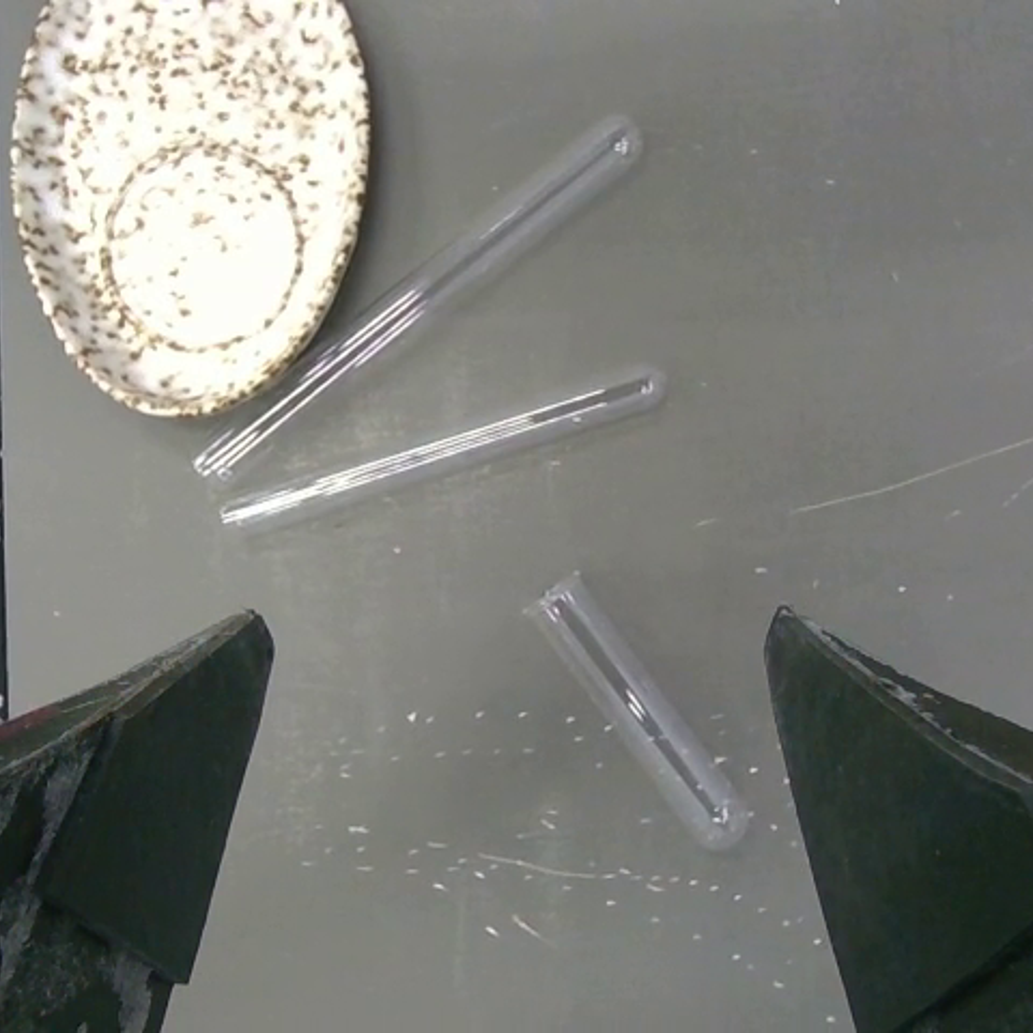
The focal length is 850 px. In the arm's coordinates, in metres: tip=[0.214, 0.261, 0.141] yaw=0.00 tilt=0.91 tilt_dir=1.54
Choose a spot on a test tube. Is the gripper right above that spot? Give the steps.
Test tube: pixel (577, 629)
Going straight down, the gripper lands at: (505, 599)
Gap right in the image ~ 0.024 m
Gap up in the image ~ -0.010 m
Image right, in the arm's axes = (cos(yaw), sin(yaw)) = (cos(0.00), sin(0.00)) = (1.000, 0.000)
Image up, in the arm's axes = (-sin(yaw), cos(yaw)) = (0.000, 1.000)
Move = gap right * image right + gap up * image up = 0.024 * (1.000, 0.000) + (-0.010) * (0.000, 1.000) = (0.024, -0.010) m
New position = tip + move = (0.214, 0.261) + (0.024, -0.010) = (0.238, 0.251) m
Distance to move = sqrt(0.024**2 + (-0.010)**2) = 0.026 m
Lined up (within 0.02 m)? 0.026 >= 0.02, so no
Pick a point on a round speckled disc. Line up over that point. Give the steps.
Round speckled disc: pixel (190, 134)
Going straight down, the gripper lands at: (505, 599)
Gap right in the image ~ -0.105 m
Gap up in the image ~ 0.152 m
Image right, in the arm's axes = (cos(yaw), sin(yaw)) = (cos(0.00), sin(0.00)) = (1.000, 0.000)
Image up, in the arm's axes = (-sin(yaw), cos(yaw)) = (0.000, 1.000)
Move = gap right * image right + gap up * image up = -0.105 * (1.000, 0.000) + 0.152 * (0.000, 1.000) = (-0.105, 0.152) m
New position = tip + move = (0.214, 0.261) + (-0.105, 0.152) = (0.109, 0.413) m
Distance to move = sqrt((-0.105)**2 + 0.152**2) = 0.185 m
Already lined up (within 0.02 m)? 0.185 >= 0.02, so no
